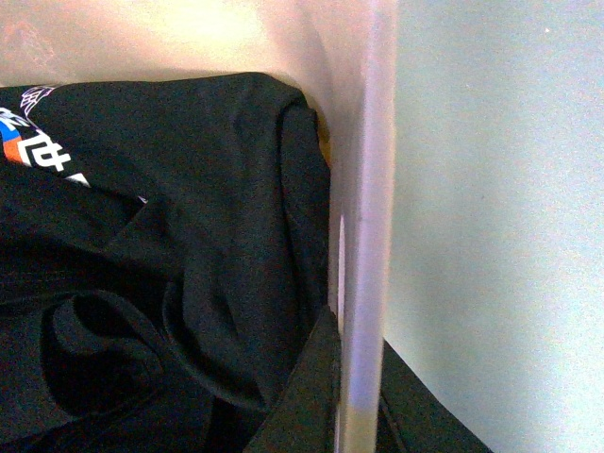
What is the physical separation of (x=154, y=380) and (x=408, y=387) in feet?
0.644

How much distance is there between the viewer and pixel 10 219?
0.217 m

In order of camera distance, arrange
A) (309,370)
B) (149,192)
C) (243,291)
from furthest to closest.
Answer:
(149,192)
(243,291)
(309,370)

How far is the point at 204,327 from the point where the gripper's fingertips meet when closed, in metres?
0.113

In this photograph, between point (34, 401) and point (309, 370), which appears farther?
point (34, 401)

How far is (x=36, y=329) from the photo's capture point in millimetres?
208

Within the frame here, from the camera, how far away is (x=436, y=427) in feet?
0.208

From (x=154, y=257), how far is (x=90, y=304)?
0.166 feet

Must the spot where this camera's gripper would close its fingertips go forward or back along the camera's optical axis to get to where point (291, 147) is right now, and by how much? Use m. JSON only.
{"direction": "forward", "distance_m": 0.065}

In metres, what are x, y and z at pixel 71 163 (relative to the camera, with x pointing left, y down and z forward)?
(0.137, -0.040, 0.222)

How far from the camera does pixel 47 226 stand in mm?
218

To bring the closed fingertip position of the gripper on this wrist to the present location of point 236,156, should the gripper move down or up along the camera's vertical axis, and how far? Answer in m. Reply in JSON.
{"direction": "up", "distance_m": 0.058}

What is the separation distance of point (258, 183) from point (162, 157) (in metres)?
0.062

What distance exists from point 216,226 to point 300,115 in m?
0.067

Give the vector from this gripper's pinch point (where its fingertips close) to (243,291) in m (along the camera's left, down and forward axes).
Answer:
(0.033, 0.003, 0.059)

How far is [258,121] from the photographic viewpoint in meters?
0.172

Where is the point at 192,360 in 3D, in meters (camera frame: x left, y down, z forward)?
(0.056, 0.066, 0.191)

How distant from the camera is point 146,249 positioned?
0.212 meters

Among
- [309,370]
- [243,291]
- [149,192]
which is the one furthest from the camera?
[149,192]

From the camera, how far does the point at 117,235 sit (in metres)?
0.214

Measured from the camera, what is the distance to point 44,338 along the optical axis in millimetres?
208

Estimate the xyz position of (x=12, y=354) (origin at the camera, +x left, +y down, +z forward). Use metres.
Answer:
(0.158, 0.067, 0.204)

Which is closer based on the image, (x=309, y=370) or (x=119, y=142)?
(x=309, y=370)

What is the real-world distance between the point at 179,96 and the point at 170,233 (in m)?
0.074

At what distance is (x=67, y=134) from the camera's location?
21.1 centimetres

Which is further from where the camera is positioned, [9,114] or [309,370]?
[9,114]

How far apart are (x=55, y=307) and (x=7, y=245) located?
4.8cm
